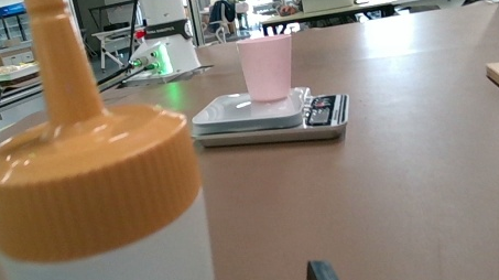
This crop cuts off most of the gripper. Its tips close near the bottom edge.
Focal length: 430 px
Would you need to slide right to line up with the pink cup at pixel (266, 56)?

Yes

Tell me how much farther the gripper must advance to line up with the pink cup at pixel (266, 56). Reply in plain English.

In the gripper's forward direction, the gap from the tips to the pink cup at pixel (266, 56) measures 40.7 centimetres.

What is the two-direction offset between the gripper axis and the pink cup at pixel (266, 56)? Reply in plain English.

The alignment correction needed for the pink cup at pixel (266, 56) in the tool frame is 8.4 centimetres to the right and 8.7 centimetres up.

